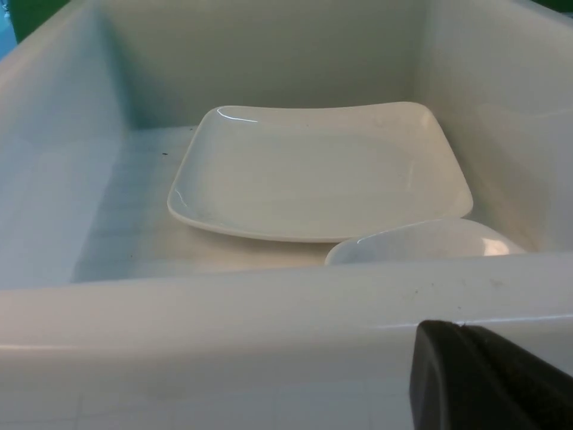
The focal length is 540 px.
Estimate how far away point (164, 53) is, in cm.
56.2
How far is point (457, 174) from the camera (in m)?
0.468
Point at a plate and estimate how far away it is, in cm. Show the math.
Position in the image: (296, 175)
Opposite edges: (176, 176), (460, 170)
Size in pixels = sqrt((460 - 176)^2 + (176 - 170)^2) = 284 px
True size: about 25.2 cm
Depth = focal length * true size / size in pixels = 540 * 25.2 / 284 = 47.9 cm
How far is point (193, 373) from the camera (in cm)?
14.5
